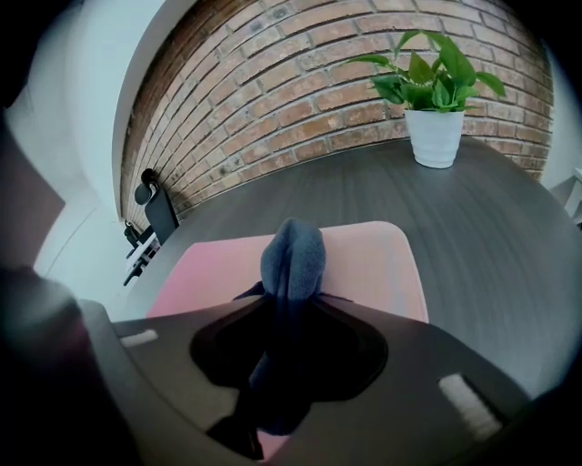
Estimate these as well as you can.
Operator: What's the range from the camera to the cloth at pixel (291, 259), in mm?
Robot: The cloth at pixel (291, 259) sits about 107 mm away.
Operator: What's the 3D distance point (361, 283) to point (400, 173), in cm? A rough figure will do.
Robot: 20 cm
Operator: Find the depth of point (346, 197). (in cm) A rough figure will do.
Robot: Somewhere near 20 cm.
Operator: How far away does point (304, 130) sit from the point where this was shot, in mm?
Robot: It's 349 mm away.
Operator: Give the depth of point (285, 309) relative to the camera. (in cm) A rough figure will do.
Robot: The depth is 9 cm.
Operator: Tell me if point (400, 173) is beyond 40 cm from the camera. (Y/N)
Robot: N
